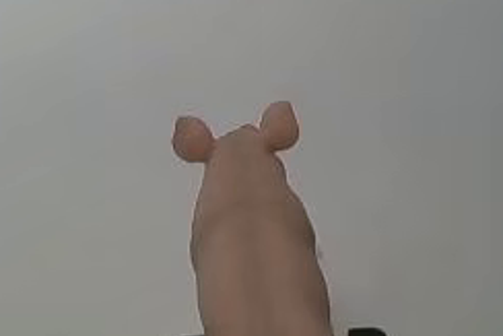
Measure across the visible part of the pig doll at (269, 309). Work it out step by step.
Real size: about 2.5 cm
Edge pixels: (203, 319), (327, 302)
Apparent size = sqrt((327 - 203)^2 + (319 - 302)^2) = 125 px
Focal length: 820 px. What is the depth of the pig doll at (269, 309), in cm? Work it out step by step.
Depth = focal length * real size / apparent size = 820 * 2.5 / 125 = 16.4 cm
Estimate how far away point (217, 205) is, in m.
0.176
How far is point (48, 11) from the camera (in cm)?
32.1
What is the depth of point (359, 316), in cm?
21.5
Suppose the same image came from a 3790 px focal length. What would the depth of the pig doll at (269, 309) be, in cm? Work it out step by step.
Depth = focal length * real size / apparent size = 3790 * 2.5 / 125 = 75.8 cm
